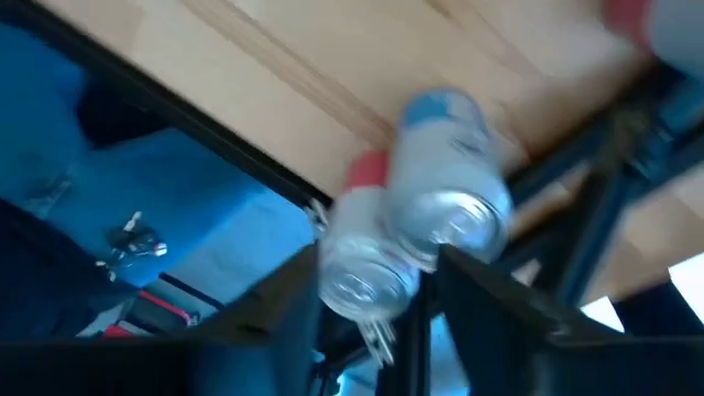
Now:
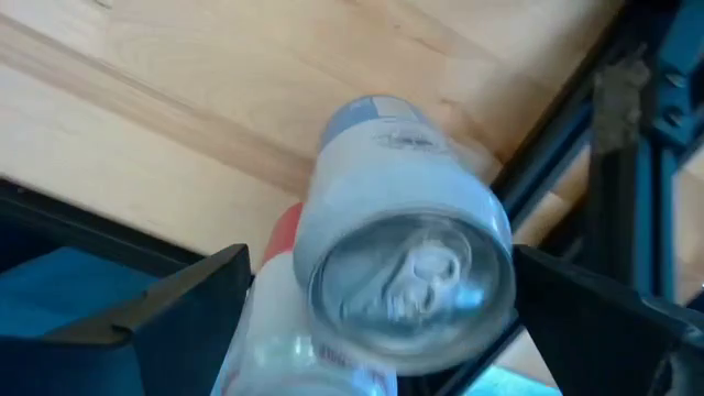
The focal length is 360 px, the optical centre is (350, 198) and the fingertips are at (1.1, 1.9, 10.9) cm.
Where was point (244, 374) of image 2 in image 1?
[336, 251]
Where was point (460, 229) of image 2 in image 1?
[480, 203]
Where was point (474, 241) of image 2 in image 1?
[486, 211]
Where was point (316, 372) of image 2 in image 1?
[377, 258]
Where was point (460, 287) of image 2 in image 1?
[473, 235]
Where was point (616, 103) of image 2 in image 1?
[618, 139]
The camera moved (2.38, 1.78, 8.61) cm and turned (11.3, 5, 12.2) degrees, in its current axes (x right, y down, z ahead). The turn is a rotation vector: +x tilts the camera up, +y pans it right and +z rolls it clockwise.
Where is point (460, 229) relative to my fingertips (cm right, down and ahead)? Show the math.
Same point in image 1: (480, 203)
Lens distortion: small
Corrected for the turn = (480, 203) rotated by (-11.3, -5, -12.2) degrees = (453, 249)
Parallax in y = 249 - 229 = 20 px
Pixels from centre = 249 - 198 = 51 px
Depth = (focal length · move down - pixels from centre · move ahead) / parallax = (360 · 1.78 - 51 · 8.61) / 20 = (640.8 - 439.11) / 20 = 201.69 / 20 = 10.1 cm
Right of the camera = (x - centre x) · depth / focal length = (460 - 350) · 10.1 / 360 = 3.1 cm
Down from the camera = (y - centre y) · depth / focal length = (229 - 198) · 10.1 / 360 = 0.9 cm
Offset = (right, down, depth) - fingertips = (3.1, 0.9, 10.1) - (1.1, 1.9, 10.9) = (2.0, -1.0, -0.8) cm
Between the fingers? maybe
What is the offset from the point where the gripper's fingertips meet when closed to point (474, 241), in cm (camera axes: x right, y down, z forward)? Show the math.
Same point in image 1: (486, 211)
Lens distortion: small
Corrected for the turn = (486, 211) rotated by (-11.3, -5, -12.2) degrees = (461, 256)
Parallax in y = 256 - 241 = 15 px
Pixels from centre = 256 - 198 = 58 px
Depth = (focal length · move down - pixels from centre · move ahead) / parallax = (360 · 1.78 - 58 · 8.61) / 15 = (640.8 - 499.38) / 15 = 141.42 / 15 = 9.4 cm
Right of the camera = (x - centre x) · depth / focal length = (474 - 350) · 9.4 / 360 = 3.2 cm
Down from the camera = (y - centre y) · depth / focal length = (241 - 198) · 9.4 / 360 = 1.1 cm
Offset = (right, down, depth) - fingertips = (3.2, 1.1, 9.4) - (1.1, 1.9, 10.9) = (2.1, -0.8, -1.5) cm
Between the fingers? maybe
